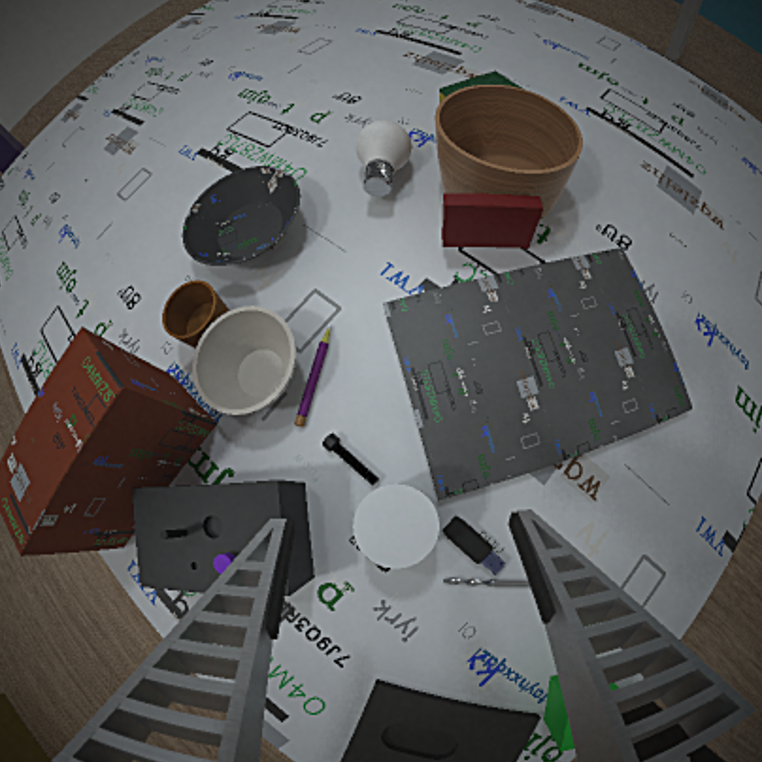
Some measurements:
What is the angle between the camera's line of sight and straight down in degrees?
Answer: 17
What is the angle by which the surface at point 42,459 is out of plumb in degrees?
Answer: 90
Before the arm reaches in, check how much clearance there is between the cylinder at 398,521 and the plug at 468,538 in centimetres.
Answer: 0.6
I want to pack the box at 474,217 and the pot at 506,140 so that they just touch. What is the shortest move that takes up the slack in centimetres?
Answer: 0.5
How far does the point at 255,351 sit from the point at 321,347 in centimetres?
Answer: 5.9
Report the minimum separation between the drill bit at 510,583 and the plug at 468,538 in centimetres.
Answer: 0.4
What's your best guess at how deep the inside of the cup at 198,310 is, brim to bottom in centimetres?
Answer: 3.3
